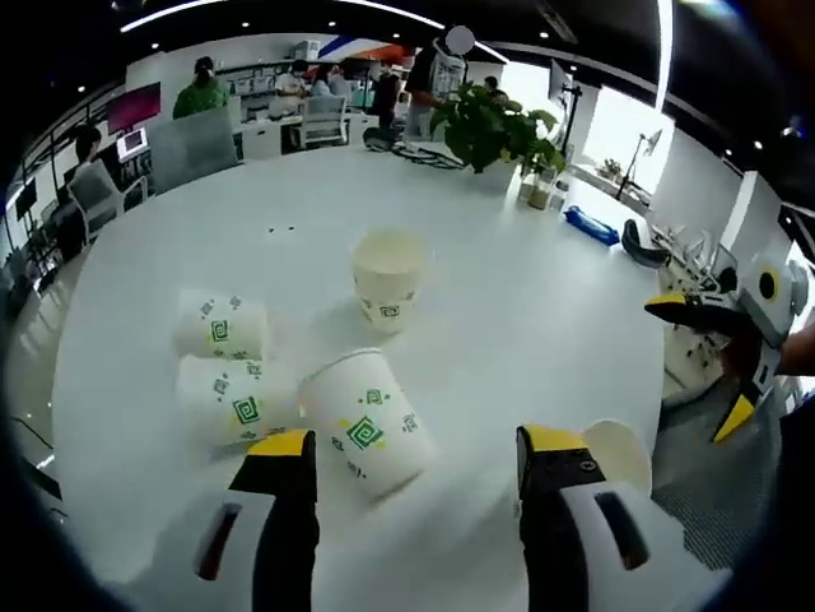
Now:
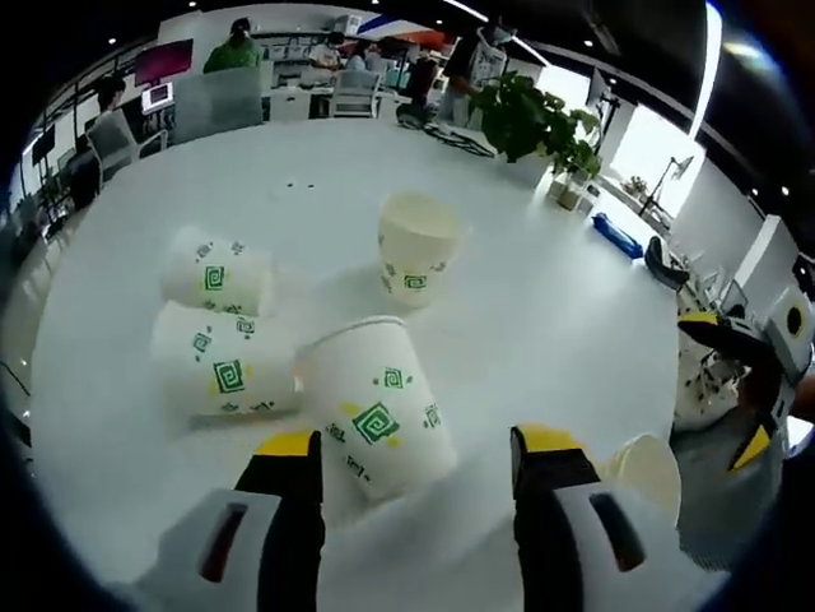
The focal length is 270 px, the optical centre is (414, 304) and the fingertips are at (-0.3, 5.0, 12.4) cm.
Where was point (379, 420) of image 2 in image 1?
[366, 430]
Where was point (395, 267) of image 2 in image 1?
[371, 301]
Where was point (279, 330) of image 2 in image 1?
[281, 369]
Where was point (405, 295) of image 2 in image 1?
[383, 323]
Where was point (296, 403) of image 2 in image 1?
[301, 425]
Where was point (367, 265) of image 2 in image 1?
[349, 298]
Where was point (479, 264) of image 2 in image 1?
[451, 282]
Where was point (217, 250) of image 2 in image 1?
[218, 306]
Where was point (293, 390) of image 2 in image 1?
[298, 416]
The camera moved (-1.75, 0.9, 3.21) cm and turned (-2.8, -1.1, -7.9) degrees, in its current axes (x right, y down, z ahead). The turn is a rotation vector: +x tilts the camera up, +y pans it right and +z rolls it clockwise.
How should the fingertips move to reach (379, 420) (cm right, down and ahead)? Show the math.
Match in image 1: (366, 430)
Lens distortion: too large to triangulate
Estimated depth ≈ 11.2 cm
Right of the camera ≈ -1.6 cm
Down from the camera ≈ 5.2 cm
Offset = (right, down, depth) - fingertips = (-1.6, 5.2, 11.2) - (-0.3, 5.0, 12.4) = (-1.3, 0.2, -1.2) cm
Between the fingers? yes
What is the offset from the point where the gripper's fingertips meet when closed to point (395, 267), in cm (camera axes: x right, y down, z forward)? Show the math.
Match in image 1: (371, 301)
Lens distortion: small
With the camera's turn undone = (371, 301) rotated by (2.8, 1.1, 7.9) degrees = (378, 282)
Disparity in x = 378 - 395 = -17 px
Pixels from centre = 378 - 414 = -36 px
Depth = (focal length × move right - pixels from centre × move ahead) / disparity = (270 × (-1.75) - (-36) × 3.21) / (-17) = (-472.5 - (-115.56)) / (-17) = -356.94 / (-17) = 21.0 cm
Right of the camera = (x - centre x) × depth / focal length = (395 - 414) × 21.0 / 270 = -1.5 cm
Down from the camera = (y - centre y) × depth / focal length = (267 - 304) × 21.0 / 270 = -2.9 cm
Offset = (right, down, depth) - fingertips = (-1.5, -2.9, 21.0) - (-0.3, 5.0, 12.4) = (-1.2, -7.9, 8.6) cm
Between the fingers? no
